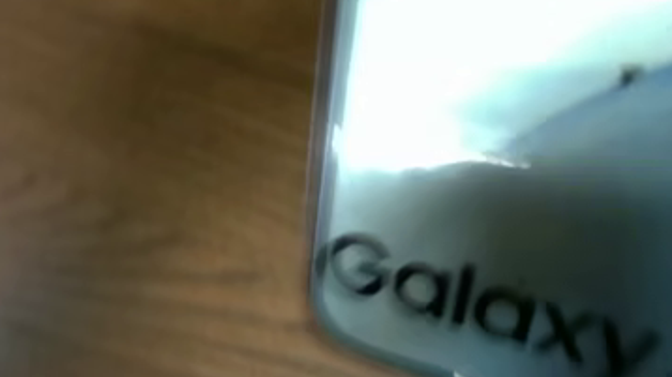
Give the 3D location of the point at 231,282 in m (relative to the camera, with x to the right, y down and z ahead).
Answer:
(-0.046, 0.043, 0.283)

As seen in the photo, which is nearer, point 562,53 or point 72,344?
point 562,53

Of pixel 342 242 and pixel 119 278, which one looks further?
pixel 119 278

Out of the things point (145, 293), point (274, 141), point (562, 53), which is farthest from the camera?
point (145, 293)

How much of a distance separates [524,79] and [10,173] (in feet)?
1.107

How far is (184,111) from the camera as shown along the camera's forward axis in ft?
0.993

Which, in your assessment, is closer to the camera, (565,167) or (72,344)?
(565,167)

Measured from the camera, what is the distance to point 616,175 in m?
0.061

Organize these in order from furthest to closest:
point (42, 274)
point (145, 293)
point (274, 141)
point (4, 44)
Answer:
point (4, 44) > point (42, 274) > point (145, 293) > point (274, 141)

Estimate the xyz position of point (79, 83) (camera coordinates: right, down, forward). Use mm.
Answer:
(-127, -53, 330)

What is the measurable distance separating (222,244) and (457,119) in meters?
0.233

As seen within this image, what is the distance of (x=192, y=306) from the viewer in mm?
291

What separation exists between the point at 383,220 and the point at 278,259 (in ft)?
0.680

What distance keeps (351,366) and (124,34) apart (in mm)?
198

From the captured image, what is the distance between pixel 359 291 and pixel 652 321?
0.034 meters

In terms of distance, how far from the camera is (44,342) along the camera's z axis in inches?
12.76

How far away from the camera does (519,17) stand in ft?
0.203

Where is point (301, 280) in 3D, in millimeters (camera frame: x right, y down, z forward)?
(-14, 40, 269)

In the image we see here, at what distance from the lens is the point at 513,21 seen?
6.2cm

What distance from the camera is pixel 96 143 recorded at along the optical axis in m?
0.322

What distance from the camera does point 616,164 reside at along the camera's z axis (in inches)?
2.38

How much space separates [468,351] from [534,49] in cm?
3.5

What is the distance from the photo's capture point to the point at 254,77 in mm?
289
